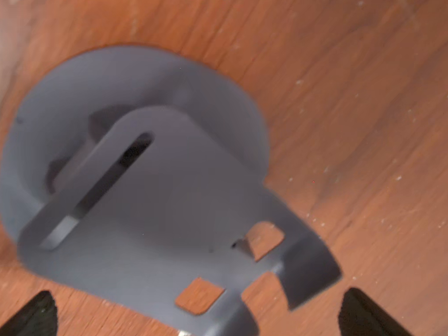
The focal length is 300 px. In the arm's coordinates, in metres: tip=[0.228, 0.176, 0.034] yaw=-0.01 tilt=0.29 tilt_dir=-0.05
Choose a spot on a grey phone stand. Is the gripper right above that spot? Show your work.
Grey phone stand: at (98, 156)
Spot straight below the gripper: (183, 245)
Offset right in the picture ≈ -0.024 m
Offset up in the picture ≈ 0.050 m
Picture right, in the arm's axes = (cos(yaw), sin(yaw)) = (cos(-0.01), sin(-0.01)) = (1.000, -0.010)
Picture up, in the arm's axes = (-sin(yaw), cos(yaw)) = (0.010, 1.000)
Move = offset right · picture right + offset up · picture up = -0.024 · (1.000, -0.010) + 0.050 · (0.010, 1.000) = (-0.024, 0.050) m
Target = tip + move = (0.228, 0.176) + (-0.024, 0.050) = (0.204, 0.226) m
Length of the move = √((-0.024)² + 0.050²) = 0.055 m
Lined up (within 0.02 m)? 0.055 ≥ 0.02, so no
